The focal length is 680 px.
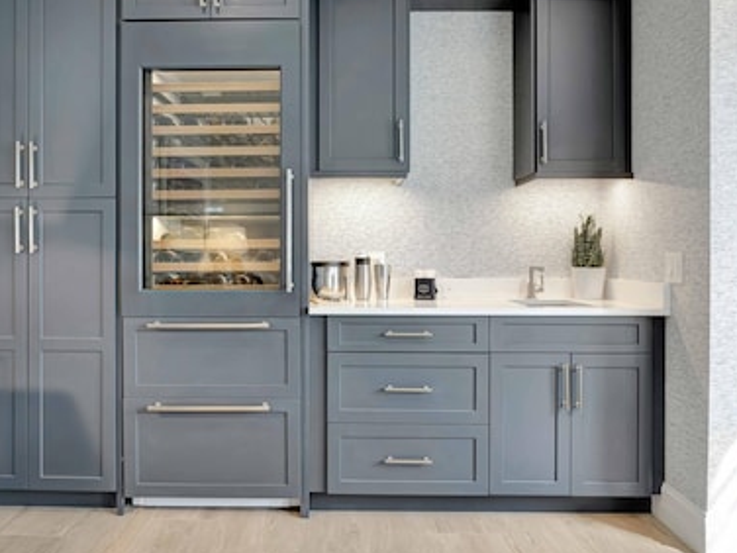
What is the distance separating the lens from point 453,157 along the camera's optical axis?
3605 millimetres

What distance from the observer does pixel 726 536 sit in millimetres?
2694

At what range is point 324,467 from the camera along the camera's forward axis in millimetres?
3011

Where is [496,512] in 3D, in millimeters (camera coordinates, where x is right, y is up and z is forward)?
(563, -1043, 3080)

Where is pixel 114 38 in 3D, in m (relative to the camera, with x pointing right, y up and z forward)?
(-1.12, 1.05, 2.91)

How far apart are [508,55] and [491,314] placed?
1465 mm

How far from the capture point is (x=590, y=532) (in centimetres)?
289

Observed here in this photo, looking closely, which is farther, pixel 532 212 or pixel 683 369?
pixel 532 212

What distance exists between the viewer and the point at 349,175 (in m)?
3.25

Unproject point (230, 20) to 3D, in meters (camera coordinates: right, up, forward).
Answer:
(-0.61, 1.13, 2.94)

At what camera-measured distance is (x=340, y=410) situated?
3023mm

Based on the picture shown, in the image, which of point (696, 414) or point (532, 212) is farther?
point (532, 212)

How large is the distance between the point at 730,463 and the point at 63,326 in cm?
277

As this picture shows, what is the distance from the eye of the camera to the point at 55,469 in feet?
9.64

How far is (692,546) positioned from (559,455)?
58cm

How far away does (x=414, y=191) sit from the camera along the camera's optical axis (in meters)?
3.60

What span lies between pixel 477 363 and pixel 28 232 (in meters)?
2.05

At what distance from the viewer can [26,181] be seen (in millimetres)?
2897

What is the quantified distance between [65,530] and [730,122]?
10.1 ft

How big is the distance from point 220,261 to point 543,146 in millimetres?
1620

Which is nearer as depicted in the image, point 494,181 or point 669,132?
point 669,132
